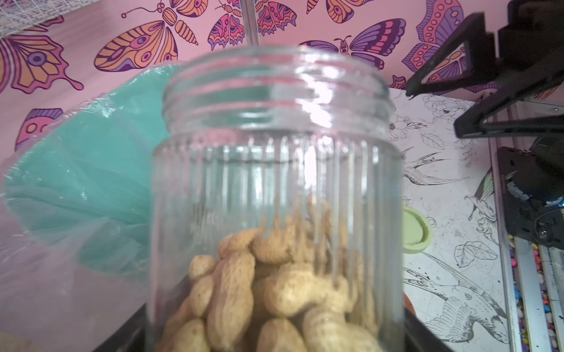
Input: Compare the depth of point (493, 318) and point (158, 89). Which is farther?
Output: Point (493, 318).
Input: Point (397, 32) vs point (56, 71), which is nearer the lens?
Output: Point (56, 71).
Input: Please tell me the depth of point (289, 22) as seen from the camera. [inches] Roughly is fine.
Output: Roughly 25 inches.
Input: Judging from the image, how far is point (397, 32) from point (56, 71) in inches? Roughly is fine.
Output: Roughly 30 inches.
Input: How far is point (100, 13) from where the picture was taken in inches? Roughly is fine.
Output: Roughly 14 inches.
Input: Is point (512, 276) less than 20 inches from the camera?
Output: Yes.
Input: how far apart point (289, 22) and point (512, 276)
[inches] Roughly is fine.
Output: Roughly 30 inches.
